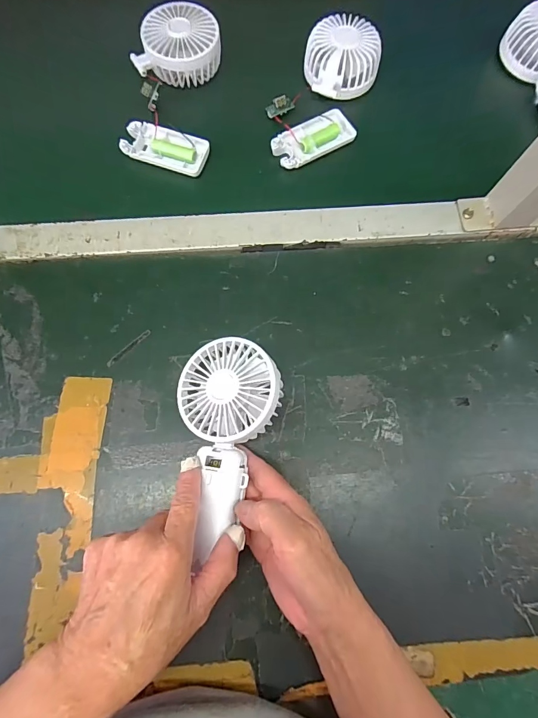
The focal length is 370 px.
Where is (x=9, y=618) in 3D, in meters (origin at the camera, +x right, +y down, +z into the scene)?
(-0.208, 0.207, 0.304)

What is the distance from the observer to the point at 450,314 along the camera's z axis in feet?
1.269

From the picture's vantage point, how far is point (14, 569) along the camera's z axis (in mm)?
314

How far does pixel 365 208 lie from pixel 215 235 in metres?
0.167

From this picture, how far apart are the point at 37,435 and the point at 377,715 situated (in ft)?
1.123

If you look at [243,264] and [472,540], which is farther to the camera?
[243,264]

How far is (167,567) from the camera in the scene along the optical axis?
22.8 cm

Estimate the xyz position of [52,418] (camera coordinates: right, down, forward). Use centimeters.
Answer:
(-20.1, 5.4, 35.1)

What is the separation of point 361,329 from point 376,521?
18.1cm

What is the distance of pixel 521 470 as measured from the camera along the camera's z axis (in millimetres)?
344

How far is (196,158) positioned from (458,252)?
309 millimetres

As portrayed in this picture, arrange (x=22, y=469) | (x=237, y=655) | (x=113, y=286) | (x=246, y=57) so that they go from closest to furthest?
(x=237, y=655)
(x=22, y=469)
(x=113, y=286)
(x=246, y=57)

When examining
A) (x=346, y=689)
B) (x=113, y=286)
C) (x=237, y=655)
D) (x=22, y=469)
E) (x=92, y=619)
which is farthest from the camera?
(x=113, y=286)

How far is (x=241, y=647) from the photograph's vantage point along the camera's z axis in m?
0.303

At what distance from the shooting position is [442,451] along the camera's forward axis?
1.145 feet

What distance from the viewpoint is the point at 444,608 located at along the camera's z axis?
1.020ft

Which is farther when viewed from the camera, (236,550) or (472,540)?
(472,540)

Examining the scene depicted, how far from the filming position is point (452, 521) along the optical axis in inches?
13.05

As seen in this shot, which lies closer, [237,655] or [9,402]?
[237,655]

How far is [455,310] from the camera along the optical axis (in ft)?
1.274

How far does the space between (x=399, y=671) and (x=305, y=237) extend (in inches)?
14.71

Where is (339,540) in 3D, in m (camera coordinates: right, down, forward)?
(0.061, 0.157, 0.327)
